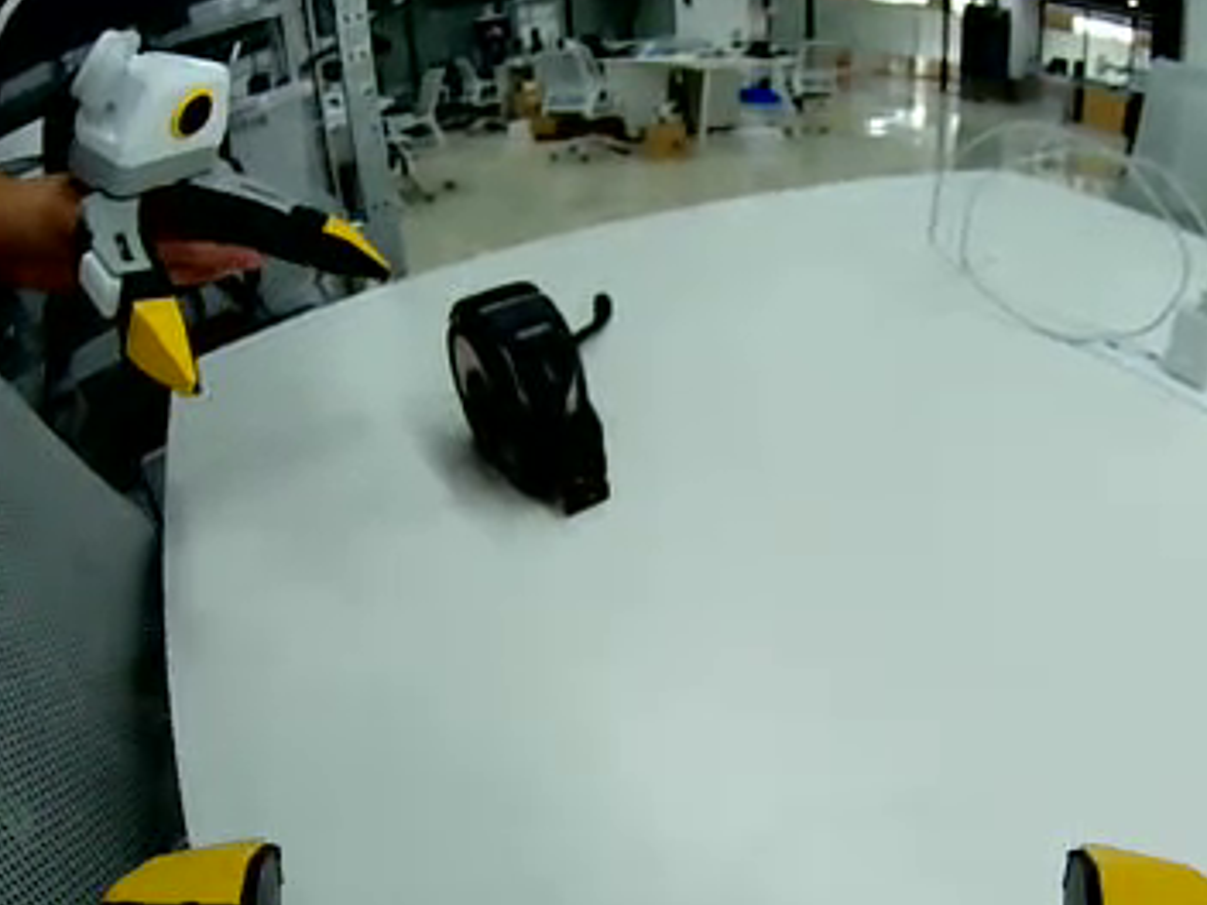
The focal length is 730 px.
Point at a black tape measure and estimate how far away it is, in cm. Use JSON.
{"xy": [516, 351], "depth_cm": 30.3}
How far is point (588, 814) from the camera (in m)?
0.203
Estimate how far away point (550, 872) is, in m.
0.187
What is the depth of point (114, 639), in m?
0.259
